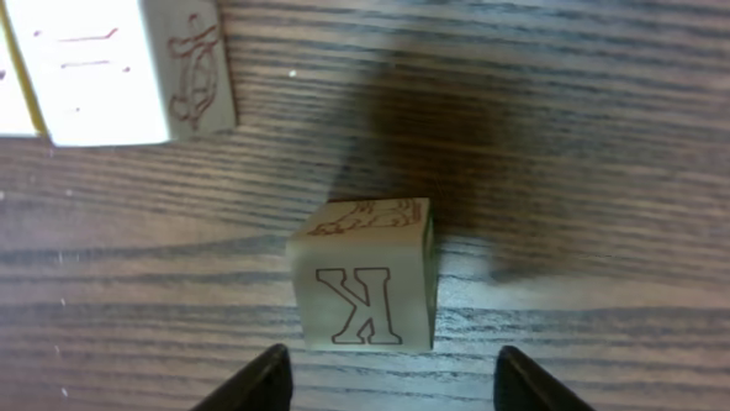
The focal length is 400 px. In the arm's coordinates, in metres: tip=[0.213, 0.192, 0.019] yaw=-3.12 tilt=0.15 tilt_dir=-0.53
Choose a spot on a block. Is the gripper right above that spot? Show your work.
Block: pixel (125, 57)
Going straight down, the gripper lands at: (402, 305)
Error right in the picture ≈ -0.052 m
Error up in the picture ≈ 0.068 m
Picture right, in the arm's axes = (cos(yaw), sin(yaw)) = (cos(-3.12), sin(-3.12)) = (-1.000, -0.022)
Picture up, in the arm's axes = (-sin(yaw), cos(yaw)) = (0.022, -1.000)
Move = error right × picture right + error up × picture up = -0.052 × (-1.000, -0.022) + 0.068 × (0.022, -1.000) = (0.053, -0.067) m
Goal = tip + move = (0.213, 0.192) + (0.053, -0.067) = (0.266, 0.125) m
Distance to move = √(0.053² + (-0.067)²) = 0.085 m
Lined up (within 0.02 m)? 0.085 ≥ 0.02, so no
